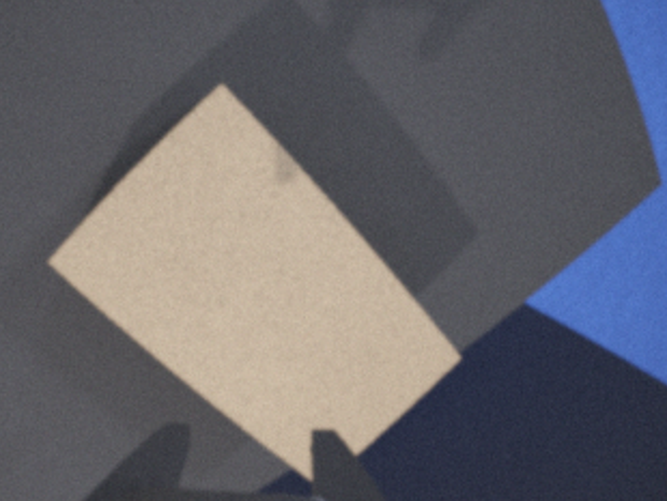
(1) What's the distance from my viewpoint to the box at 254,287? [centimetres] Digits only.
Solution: 25.8
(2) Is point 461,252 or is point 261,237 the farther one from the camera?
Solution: point 461,252
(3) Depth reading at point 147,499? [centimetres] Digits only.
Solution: 8.4
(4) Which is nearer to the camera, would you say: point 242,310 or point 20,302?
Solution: point 242,310
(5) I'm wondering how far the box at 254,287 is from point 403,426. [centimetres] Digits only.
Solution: 70.3
